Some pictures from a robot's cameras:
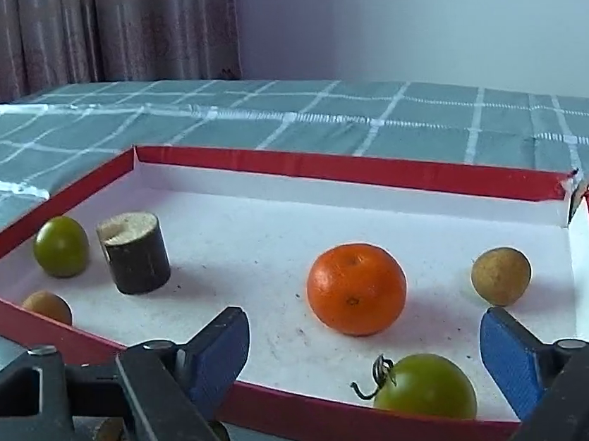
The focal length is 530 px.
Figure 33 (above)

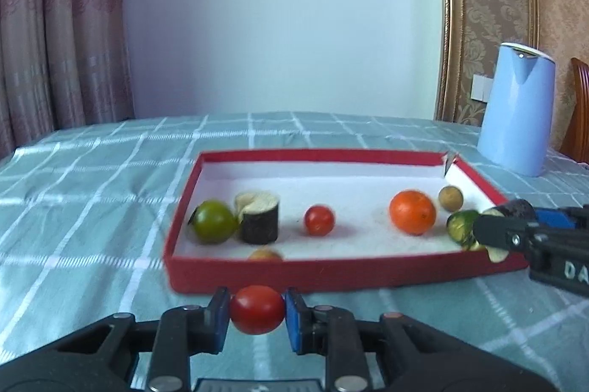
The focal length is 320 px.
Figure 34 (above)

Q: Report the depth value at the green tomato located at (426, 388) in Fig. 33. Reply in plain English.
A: Somewhere near 16.6 cm.
